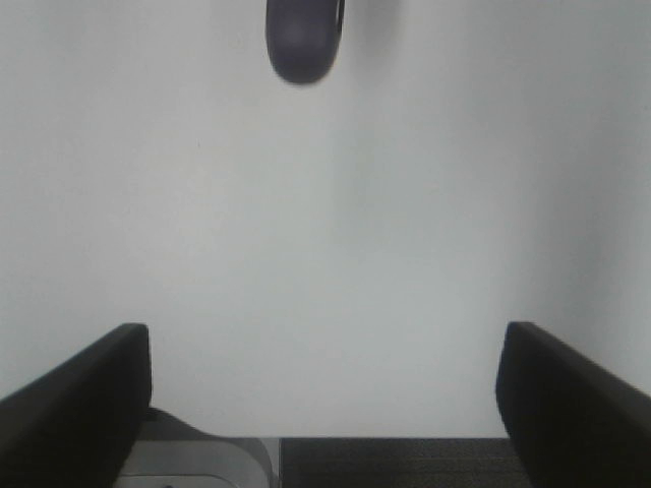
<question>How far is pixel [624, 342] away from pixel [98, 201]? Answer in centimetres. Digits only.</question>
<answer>34.9</answer>
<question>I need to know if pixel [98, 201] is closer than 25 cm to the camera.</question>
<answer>no</answer>
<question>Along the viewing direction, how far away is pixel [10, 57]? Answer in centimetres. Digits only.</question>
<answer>29.9</answer>
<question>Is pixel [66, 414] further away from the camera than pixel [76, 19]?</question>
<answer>no</answer>
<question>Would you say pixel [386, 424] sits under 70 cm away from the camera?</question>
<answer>yes</answer>
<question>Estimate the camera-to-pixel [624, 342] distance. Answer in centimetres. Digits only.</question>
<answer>33.8</answer>
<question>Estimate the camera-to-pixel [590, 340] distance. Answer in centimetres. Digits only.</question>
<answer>33.8</answer>
